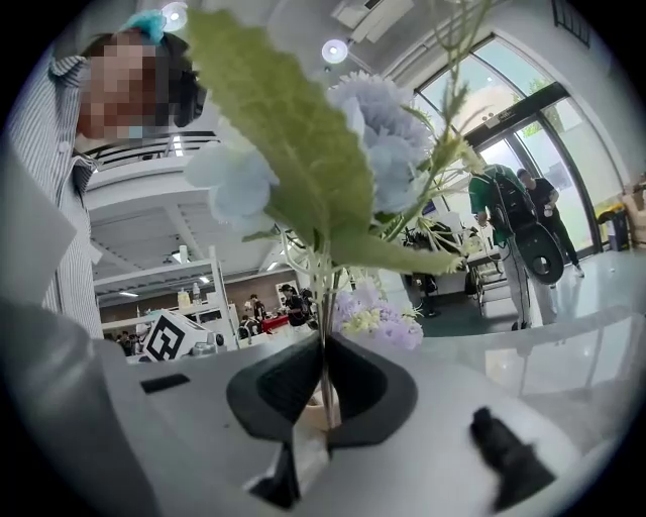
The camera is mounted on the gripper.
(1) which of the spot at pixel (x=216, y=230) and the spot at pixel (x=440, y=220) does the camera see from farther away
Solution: the spot at pixel (x=216, y=230)
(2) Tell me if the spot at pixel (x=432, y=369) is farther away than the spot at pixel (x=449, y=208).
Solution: no
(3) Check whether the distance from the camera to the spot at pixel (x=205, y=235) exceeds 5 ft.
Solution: yes
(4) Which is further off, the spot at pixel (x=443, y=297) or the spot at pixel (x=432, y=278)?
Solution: the spot at pixel (x=443, y=297)
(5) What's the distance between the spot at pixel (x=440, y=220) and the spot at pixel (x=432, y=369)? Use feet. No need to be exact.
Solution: 10 ft
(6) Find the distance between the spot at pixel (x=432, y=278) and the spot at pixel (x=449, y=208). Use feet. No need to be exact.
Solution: 5 ft
